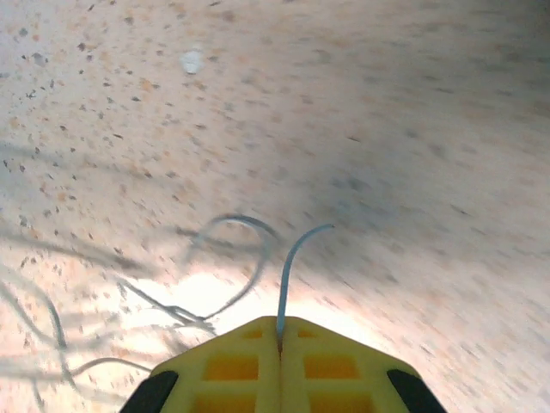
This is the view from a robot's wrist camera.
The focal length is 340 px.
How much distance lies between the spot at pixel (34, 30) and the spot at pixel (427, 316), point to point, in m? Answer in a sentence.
It comes to 0.179 m.
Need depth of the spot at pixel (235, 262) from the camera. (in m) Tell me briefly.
Around 0.129 m.
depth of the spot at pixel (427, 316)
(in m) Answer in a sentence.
I'd say 0.128 m.
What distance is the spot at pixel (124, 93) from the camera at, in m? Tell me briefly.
Depth: 0.121 m.
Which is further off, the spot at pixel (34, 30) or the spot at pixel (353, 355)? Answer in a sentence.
The more distant is the spot at pixel (34, 30).
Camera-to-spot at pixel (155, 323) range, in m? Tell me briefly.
Maybe 0.135 m.
